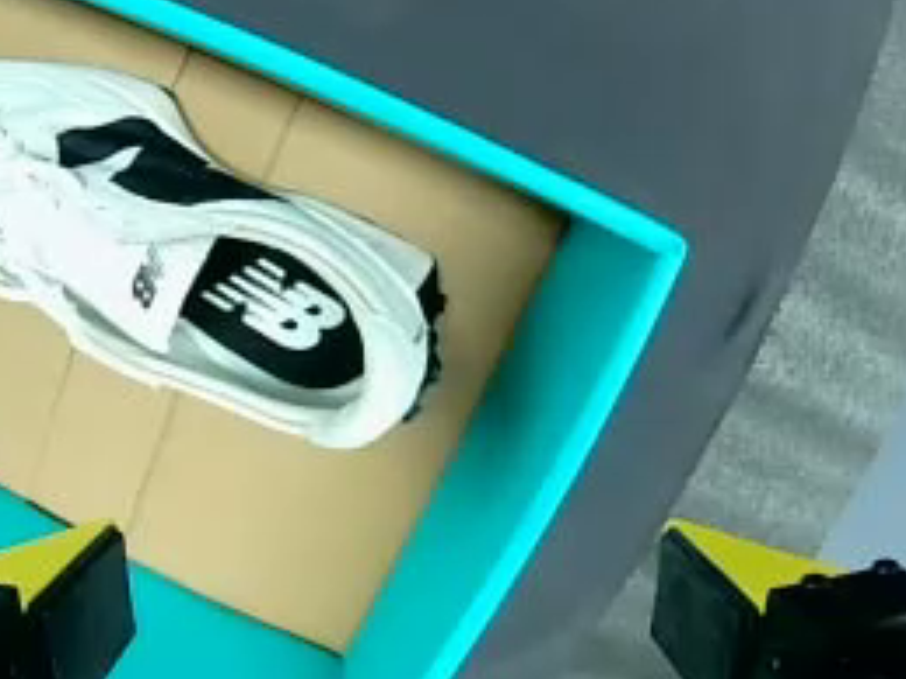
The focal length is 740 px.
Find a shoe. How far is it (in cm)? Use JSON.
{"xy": [64, 183], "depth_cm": 26.7}
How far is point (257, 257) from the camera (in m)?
0.32
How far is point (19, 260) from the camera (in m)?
0.27
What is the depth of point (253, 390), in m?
0.29
